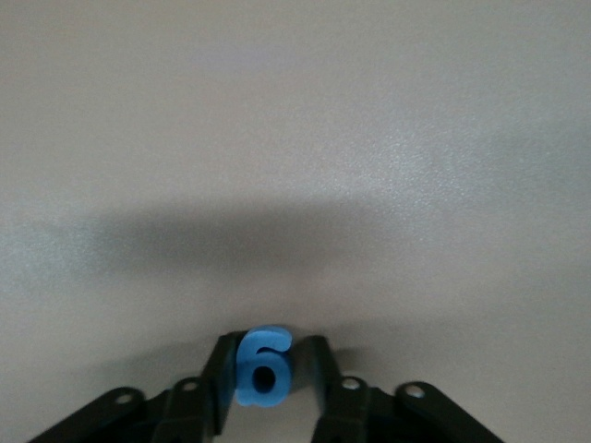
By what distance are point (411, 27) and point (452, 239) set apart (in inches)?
3.57

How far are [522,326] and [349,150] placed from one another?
0.104 metres

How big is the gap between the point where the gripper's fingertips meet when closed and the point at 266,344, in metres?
0.027

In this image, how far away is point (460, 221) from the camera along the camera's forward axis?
150mm

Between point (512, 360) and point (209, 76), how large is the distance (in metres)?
0.178

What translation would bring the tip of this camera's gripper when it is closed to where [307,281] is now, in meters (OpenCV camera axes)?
(0.015, -0.034, -0.010)

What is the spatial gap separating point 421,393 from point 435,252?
62 mm

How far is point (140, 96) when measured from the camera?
15.4cm

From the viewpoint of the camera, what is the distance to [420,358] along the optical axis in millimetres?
153

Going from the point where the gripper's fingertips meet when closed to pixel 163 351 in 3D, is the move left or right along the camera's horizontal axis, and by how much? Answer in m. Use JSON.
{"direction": "left", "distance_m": 0.048}

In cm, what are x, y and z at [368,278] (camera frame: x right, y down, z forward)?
(3.0, 2.4, 15.2)

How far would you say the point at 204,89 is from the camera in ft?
0.501

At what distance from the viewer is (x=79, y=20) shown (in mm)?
154

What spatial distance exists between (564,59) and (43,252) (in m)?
0.237

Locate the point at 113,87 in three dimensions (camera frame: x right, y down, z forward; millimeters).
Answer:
(-80, -59, 154)

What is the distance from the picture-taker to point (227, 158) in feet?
0.503

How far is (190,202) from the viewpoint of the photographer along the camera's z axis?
0.507ft

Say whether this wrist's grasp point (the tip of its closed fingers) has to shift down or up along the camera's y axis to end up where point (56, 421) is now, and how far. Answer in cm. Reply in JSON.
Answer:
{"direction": "down", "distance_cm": 3.0}

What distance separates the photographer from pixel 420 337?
152 millimetres

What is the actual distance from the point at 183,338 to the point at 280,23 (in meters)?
0.142

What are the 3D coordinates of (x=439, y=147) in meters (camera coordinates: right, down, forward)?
(0.059, -0.032, 0.149)

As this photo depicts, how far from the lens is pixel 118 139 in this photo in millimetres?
155
